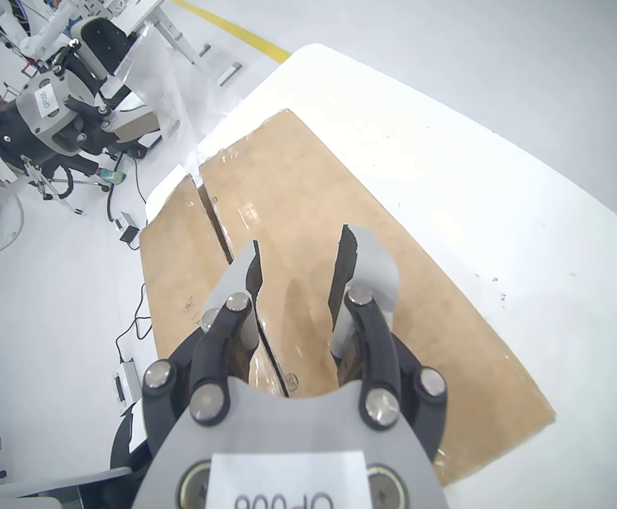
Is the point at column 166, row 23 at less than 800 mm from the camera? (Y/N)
N

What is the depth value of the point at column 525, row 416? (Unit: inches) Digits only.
4.0

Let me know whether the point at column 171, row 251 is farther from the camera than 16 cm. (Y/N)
Y

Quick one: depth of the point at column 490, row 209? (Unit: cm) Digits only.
27.6

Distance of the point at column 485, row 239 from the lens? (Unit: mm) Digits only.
270

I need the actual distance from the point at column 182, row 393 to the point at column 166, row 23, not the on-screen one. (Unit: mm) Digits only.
2242

